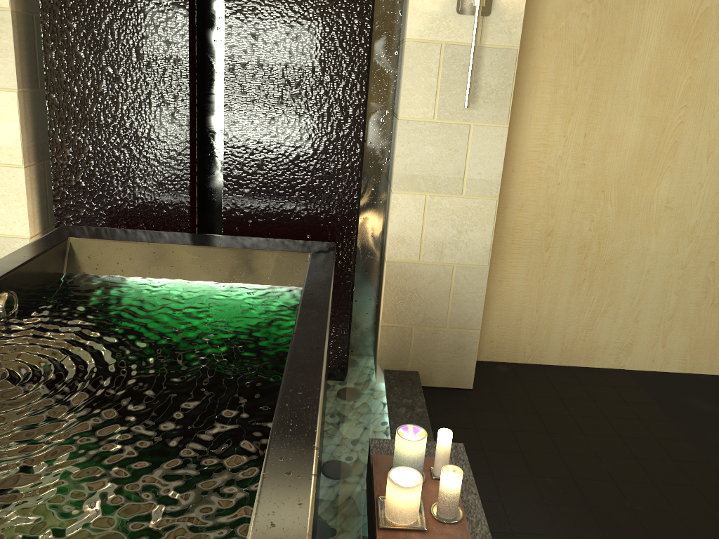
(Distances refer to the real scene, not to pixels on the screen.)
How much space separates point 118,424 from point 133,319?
600 mm

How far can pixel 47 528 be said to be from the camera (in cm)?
104

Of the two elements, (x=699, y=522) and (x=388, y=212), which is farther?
(x=388, y=212)

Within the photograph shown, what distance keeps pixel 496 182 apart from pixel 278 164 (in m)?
0.93

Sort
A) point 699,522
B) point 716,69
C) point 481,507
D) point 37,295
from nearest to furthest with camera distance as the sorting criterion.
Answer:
point 481,507 → point 37,295 → point 699,522 → point 716,69

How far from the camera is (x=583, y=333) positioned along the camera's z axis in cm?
323

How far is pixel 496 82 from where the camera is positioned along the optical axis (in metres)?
2.55

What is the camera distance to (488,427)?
265 centimetres

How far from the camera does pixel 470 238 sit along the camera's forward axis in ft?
8.98

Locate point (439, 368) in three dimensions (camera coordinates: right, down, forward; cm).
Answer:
(38, 51, 292)

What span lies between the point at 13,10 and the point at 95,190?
76 centimetres

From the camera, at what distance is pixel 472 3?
2.45 m

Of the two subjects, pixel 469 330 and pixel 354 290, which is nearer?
pixel 469 330

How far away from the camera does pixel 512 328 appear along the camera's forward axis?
10.6ft

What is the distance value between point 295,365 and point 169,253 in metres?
1.05

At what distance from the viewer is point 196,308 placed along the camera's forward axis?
2009 mm

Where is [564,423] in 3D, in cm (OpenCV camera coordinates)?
(90, 71, 272)

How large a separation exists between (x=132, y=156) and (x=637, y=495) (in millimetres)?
2389

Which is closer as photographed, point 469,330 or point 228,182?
point 228,182

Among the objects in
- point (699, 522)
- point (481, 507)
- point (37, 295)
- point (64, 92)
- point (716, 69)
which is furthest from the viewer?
point (716, 69)

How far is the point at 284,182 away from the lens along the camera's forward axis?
8.77 ft

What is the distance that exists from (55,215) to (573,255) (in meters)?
2.43

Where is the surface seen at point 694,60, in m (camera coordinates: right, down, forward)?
(1.53, -0.91, 2.85)
